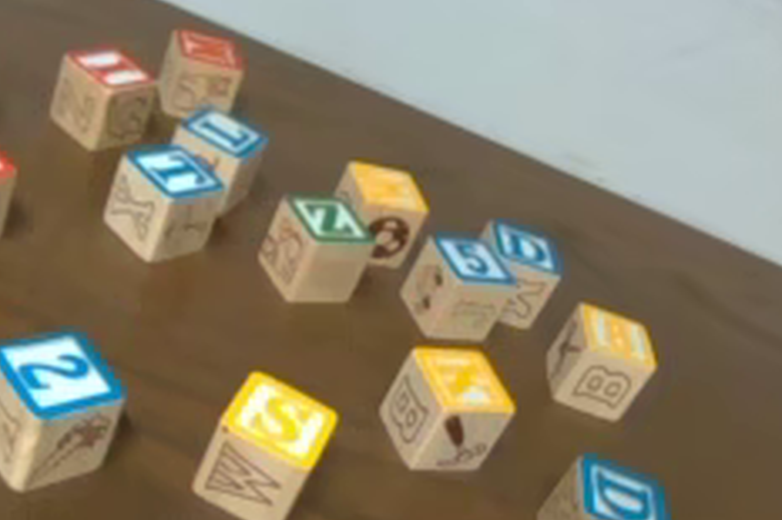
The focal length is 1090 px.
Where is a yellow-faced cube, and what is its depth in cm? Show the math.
Pixel: (276, 427)
Endpoints: (230, 513), (297, 389)
Size in pixels = sqrt((297 - 230)**2 + (513 - 389)**2) = 141 px
Real size ~ 4.3 cm
Depth = focal length * real size / size in pixels = 1090 * 4.3 / 141 = 33.2 cm
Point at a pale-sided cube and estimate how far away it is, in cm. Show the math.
Pixel: (45, 394)
Endpoints: (34, 341), (62, 479)
Size in pixels = sqrt((62 - 34)**2 + (479 - 341)**2) = 141 px
Real size ~ 4.1 cm
Depth = focal length * real size / size in pixels = 1090 * 4.1 / 141 = 31.7 cm
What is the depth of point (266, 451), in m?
0.315
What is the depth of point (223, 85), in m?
0.493
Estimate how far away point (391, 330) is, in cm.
43.5
